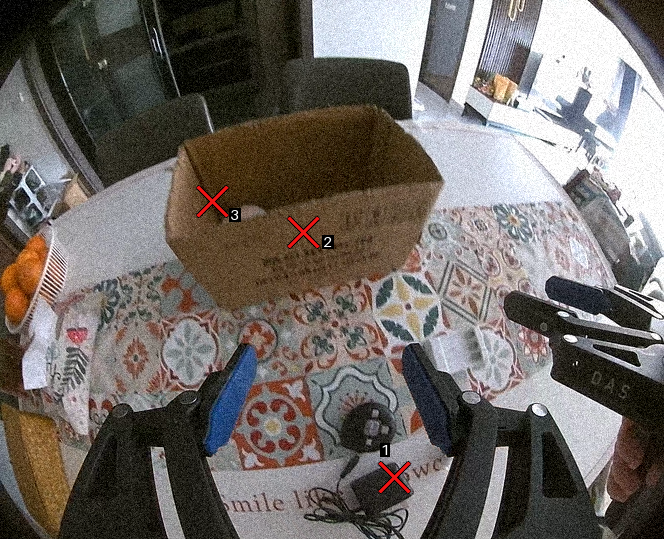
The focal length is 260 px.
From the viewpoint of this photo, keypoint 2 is 19.6 centimeters away.
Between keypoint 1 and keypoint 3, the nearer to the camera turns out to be keypoint 1.
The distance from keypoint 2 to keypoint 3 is 18.5 centimeters.
